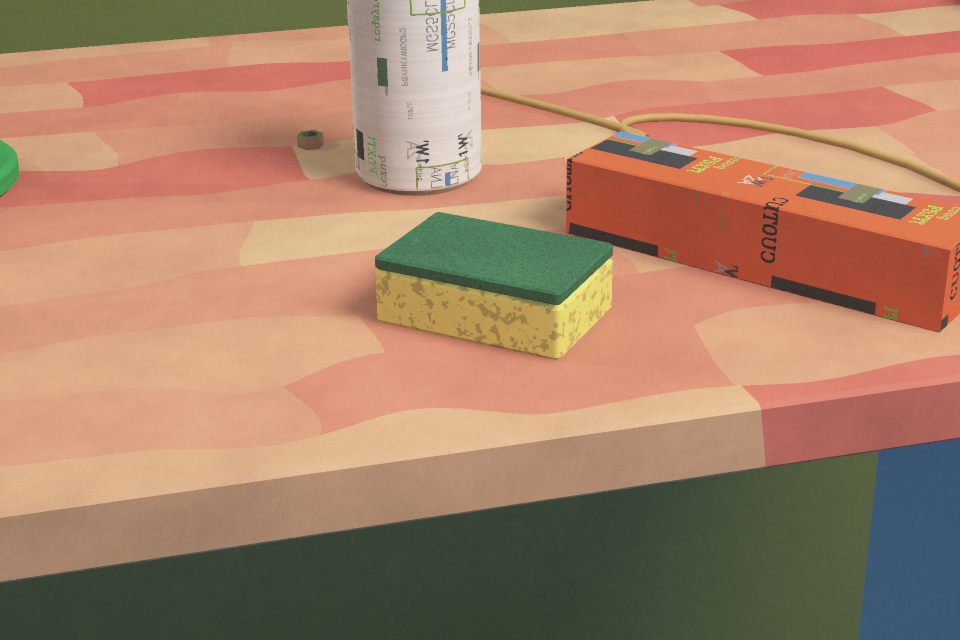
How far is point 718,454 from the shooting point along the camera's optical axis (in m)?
0.612

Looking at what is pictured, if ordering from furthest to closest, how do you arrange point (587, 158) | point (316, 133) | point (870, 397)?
point (316, 133), point (587, 158), point (870, 397)

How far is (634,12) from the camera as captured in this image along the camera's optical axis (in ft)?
3.665

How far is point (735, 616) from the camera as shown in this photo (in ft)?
5.399

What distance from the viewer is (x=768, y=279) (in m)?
0.700

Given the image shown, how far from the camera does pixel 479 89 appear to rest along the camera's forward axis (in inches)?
31.81

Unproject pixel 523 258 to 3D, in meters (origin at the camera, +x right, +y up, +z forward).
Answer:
(0.018, 0.026, 0.658)

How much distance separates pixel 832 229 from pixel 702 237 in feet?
0.212

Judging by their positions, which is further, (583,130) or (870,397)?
(583,130)

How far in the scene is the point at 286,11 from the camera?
4.136 ft

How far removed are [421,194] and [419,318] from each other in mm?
156

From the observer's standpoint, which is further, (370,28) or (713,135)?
(713,135)

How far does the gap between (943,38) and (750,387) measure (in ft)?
1.698

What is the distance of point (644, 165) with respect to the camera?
0.733 metres

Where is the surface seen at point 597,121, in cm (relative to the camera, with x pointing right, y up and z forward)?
(6.7, 11.3, 89.8)

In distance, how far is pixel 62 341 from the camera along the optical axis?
2.183ft

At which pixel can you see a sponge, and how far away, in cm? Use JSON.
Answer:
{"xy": [495, 284], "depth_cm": 63.9}

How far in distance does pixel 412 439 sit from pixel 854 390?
0.571 ft

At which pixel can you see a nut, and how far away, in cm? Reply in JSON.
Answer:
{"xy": [310, 139], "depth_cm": 87.0}
